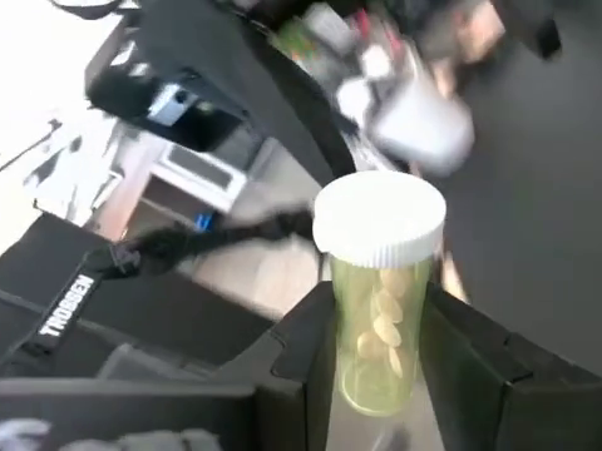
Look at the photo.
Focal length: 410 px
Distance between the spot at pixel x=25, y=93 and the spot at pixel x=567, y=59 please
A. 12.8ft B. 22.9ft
A
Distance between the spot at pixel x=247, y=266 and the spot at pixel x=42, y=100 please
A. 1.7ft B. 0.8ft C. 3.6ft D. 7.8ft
D
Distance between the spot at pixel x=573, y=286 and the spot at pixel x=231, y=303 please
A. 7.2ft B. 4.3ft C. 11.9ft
A
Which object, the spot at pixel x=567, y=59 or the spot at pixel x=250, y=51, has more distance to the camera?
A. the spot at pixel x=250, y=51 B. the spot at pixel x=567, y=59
B
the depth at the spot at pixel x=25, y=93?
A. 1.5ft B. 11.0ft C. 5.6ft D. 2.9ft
B
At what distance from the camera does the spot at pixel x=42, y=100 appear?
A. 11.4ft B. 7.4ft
A
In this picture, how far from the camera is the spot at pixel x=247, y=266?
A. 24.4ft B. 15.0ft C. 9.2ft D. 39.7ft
B
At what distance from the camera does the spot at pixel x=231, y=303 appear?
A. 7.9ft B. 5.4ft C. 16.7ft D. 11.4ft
A
